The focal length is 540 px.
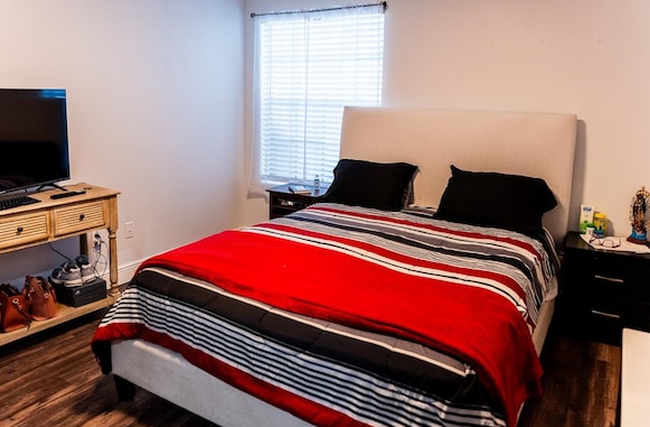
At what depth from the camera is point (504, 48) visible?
145 inches

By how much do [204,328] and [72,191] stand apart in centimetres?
160

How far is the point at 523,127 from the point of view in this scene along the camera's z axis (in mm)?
3550

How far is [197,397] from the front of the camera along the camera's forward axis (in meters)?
2.20

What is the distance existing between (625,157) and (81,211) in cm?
333

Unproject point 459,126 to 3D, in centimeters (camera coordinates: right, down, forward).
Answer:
(93, -60, 374)

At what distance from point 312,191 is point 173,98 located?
1306 millimetres

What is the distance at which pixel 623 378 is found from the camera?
6.50ft

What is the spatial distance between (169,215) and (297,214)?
1.38 metres

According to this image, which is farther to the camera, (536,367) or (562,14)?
(562,14)

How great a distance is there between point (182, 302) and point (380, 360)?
2.94 ft

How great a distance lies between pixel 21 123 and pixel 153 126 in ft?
3.88

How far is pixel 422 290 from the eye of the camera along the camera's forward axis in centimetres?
217

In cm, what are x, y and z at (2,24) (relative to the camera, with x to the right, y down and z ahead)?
(-179, -105, 294)

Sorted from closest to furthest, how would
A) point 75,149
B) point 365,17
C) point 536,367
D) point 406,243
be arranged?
point 536,367
point 406,243
point 75,149
point 365,17

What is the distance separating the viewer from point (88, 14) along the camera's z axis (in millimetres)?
3398

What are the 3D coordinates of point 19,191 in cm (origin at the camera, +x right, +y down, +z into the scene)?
(-179, -13, 310)

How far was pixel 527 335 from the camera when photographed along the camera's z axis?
2.09 m

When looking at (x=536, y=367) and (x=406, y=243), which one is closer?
(x=536, y=367)

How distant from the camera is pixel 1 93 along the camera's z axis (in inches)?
109

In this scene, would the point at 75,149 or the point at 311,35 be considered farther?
the point at 311,35

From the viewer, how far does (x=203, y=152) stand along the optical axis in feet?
14.8

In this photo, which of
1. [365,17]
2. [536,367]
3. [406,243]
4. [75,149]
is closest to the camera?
[536,367]
